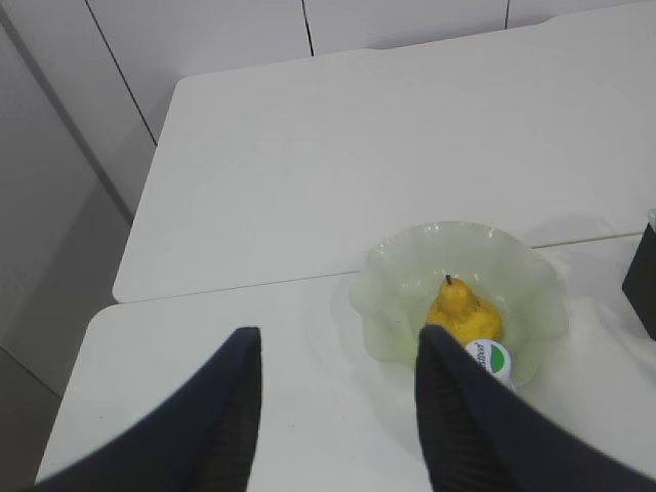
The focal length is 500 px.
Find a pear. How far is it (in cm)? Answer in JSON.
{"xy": [455, 309], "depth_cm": 49.4}
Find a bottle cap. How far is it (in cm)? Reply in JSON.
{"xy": [490, 358], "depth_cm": 33.8}
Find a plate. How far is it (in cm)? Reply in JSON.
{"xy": [410, 276], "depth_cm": 60.4}
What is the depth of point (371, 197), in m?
0.738
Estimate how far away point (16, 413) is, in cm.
106.6
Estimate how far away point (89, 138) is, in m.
1.176
